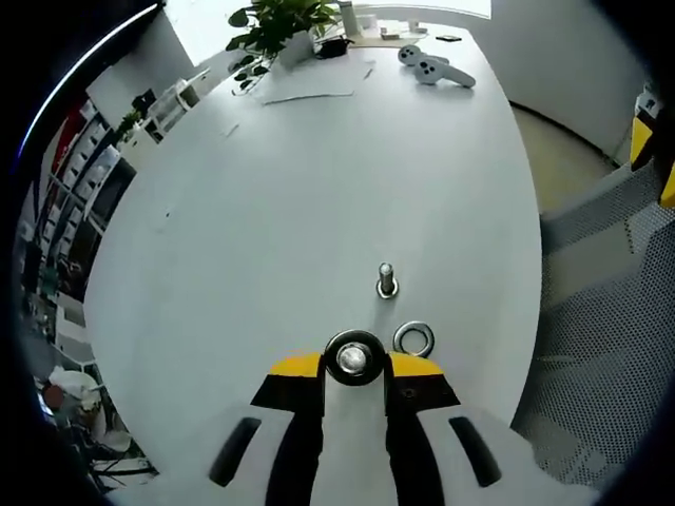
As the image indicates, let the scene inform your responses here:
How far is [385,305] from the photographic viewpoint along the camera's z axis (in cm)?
19.8

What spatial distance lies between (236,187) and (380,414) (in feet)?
1.15

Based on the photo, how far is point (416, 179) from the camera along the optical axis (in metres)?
0.25

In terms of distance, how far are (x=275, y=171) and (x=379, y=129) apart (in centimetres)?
16.7

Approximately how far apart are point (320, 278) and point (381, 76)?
1.557 ft

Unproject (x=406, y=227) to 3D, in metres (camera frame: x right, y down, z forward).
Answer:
(0.057, -0.030, 0.224)

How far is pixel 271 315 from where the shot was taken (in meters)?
0.21

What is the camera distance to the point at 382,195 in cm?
24.5

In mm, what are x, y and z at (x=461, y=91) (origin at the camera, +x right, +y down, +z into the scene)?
(226, -338, 321)

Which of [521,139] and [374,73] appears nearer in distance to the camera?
[521,139]

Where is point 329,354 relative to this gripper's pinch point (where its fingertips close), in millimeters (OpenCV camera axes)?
(-10, 9, 1)

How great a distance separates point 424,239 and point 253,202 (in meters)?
0.23

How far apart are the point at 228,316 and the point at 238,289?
35 millimetres

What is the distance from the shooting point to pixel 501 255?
0.19 meters

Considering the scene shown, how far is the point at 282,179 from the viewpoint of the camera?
0.943ft

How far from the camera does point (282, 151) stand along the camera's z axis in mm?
316

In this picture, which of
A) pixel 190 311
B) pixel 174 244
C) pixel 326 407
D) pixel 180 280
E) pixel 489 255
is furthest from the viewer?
pixel 174 244

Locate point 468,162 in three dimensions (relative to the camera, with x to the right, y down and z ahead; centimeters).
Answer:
(15.4, -12.2, 24.4)

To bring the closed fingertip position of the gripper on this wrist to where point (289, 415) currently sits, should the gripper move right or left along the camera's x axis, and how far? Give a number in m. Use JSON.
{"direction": "left", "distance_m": 0.017}

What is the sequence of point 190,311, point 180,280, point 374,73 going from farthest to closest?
point 374,73 > point 180,280 > point 190,311

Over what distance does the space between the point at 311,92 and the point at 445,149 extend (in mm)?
340

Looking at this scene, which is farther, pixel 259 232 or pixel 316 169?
pixel 316 169

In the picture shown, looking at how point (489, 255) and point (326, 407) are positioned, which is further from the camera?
point (489, 255)

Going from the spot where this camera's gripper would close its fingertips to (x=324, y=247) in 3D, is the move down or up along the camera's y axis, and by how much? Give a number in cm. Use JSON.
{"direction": "up", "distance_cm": 6.0}

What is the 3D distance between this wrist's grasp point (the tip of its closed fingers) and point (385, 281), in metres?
0.06

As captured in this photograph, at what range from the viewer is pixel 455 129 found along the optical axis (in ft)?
0.90

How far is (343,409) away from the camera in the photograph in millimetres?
167
